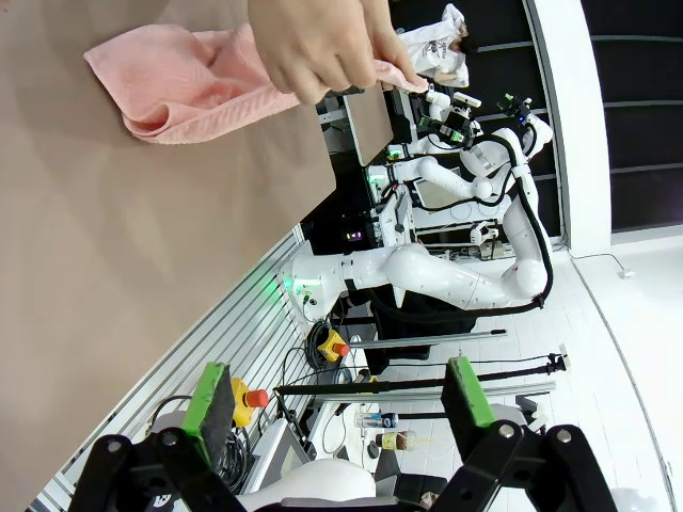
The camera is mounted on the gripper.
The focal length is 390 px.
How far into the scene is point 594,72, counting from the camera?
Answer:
127.2in from the camera.
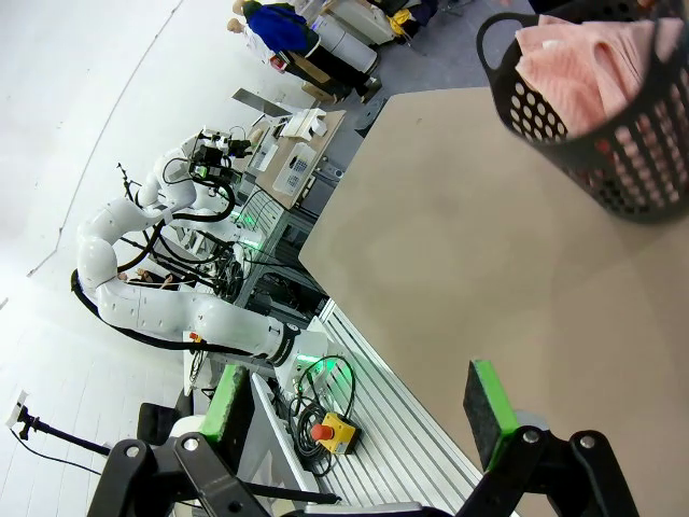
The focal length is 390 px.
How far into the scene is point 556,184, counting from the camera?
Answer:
20.7in from the camera.
